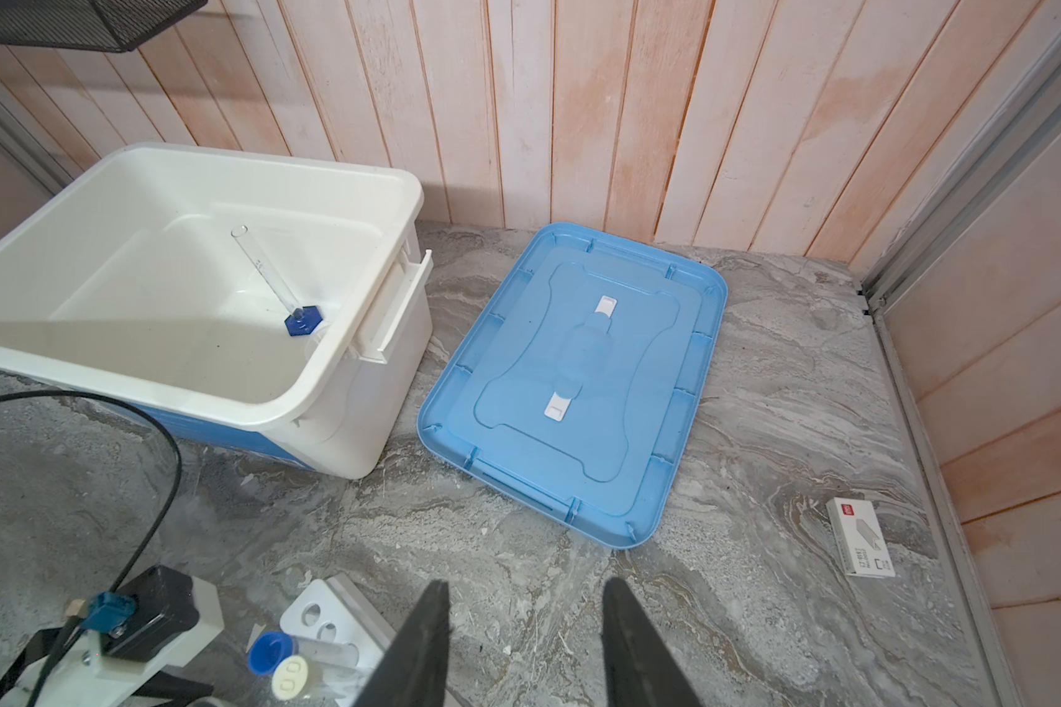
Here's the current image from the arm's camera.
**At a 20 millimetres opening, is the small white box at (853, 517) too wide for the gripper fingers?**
Yes.

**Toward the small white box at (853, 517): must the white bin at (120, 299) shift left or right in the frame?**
Right.

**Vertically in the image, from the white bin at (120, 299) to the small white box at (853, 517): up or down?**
Down.

